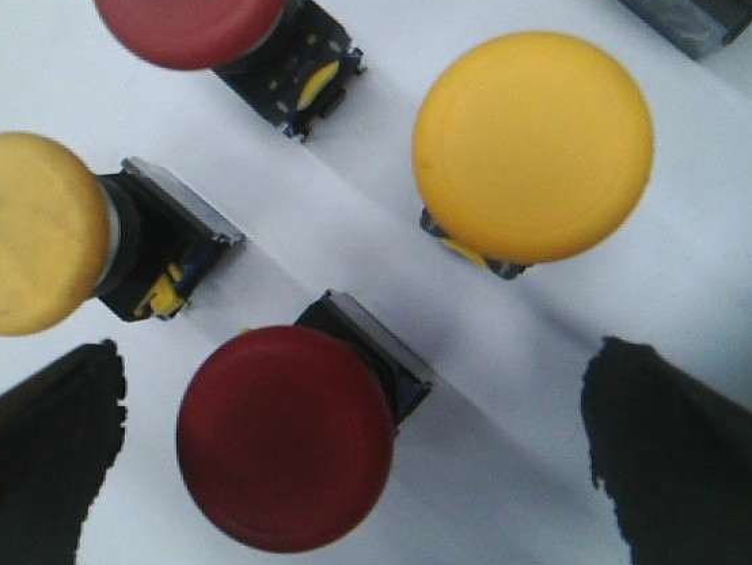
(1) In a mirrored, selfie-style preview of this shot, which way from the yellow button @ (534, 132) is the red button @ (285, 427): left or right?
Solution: right
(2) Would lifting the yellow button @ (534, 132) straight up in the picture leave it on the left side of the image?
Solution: no
